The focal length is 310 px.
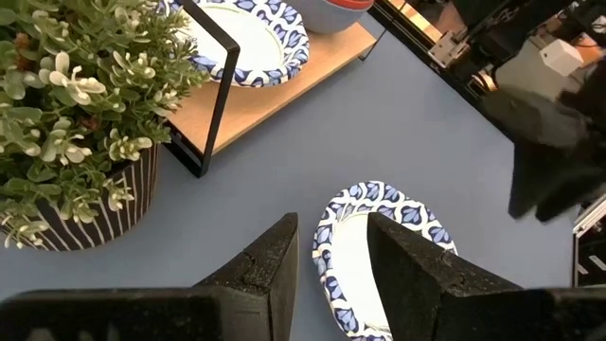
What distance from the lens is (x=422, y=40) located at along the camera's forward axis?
0.713m

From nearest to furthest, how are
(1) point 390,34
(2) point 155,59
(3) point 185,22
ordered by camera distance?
(2) point 155,59
(3) point 185,22
(1) point 390,34

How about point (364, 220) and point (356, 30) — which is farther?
point (356, 30)

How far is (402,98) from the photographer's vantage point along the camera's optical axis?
587 mm

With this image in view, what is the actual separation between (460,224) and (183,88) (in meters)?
0.450

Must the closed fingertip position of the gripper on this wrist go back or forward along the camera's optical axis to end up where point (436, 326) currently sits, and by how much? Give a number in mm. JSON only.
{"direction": "back", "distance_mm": 48}

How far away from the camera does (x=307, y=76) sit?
43.2cm

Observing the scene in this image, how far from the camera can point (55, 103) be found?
144 mm

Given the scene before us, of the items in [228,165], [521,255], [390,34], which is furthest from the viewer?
[390,34]

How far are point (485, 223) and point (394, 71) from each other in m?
0.335

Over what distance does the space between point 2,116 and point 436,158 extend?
0.542 metres

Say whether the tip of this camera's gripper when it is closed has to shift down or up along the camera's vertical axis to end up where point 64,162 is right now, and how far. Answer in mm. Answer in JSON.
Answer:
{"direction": "up", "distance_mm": 24}

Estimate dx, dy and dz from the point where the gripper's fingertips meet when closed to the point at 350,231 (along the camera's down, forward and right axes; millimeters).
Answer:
(51, 262, 44)

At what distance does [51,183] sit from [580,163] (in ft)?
1.117

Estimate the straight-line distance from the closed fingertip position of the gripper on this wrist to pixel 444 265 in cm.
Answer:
4.7

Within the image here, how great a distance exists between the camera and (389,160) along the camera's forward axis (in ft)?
1.590

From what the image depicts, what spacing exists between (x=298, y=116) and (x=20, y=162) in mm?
332

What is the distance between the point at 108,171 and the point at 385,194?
0.290 metres

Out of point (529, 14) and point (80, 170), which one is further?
point (529, 14)

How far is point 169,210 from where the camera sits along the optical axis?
312mm

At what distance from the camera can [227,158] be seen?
1.208 ft

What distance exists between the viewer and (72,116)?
156 millimetres

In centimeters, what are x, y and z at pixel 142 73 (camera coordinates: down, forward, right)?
(-4.8, 14.4, -7.7)

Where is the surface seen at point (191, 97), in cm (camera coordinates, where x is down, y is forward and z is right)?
(-8.3, 33.2, -12.4)

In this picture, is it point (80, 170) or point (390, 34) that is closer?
point (80, 170)

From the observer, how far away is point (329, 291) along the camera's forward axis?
0.968 ft

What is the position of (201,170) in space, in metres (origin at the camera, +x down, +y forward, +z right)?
(-0.003, 0.328, -0.112)
